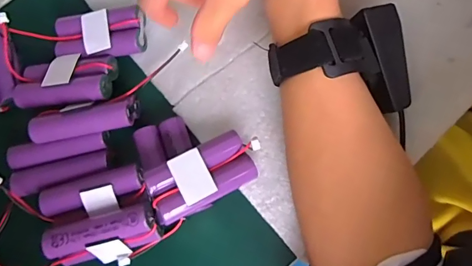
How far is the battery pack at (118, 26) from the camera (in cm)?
29.7
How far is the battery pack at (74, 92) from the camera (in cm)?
28.7
